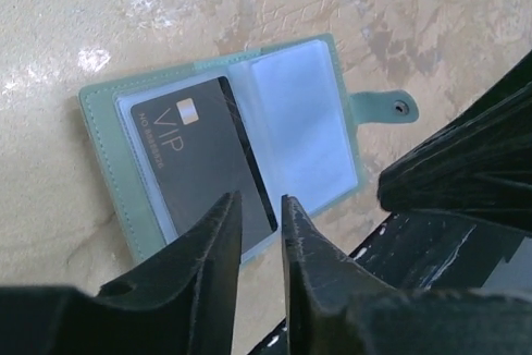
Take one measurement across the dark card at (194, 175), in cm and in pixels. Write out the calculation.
Real size ≈ 5.0 cm
Edges: (160, 188), (253, 155)
Size in the image = sqrt((253 - 160)^2 + (188 - 155)^2) = 99 px
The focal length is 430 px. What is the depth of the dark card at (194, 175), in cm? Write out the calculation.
Depth = focal length * real size / size in the image = 430 * 5.0 / 99 = 21.7 cm
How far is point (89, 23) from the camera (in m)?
0.185
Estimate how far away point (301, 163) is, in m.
0.243
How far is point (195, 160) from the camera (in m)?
0.201
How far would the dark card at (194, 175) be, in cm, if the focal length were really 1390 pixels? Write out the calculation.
Depth = focal length * real size / size in the image = 1390 * 5.0 / 99 = 70.2 cm
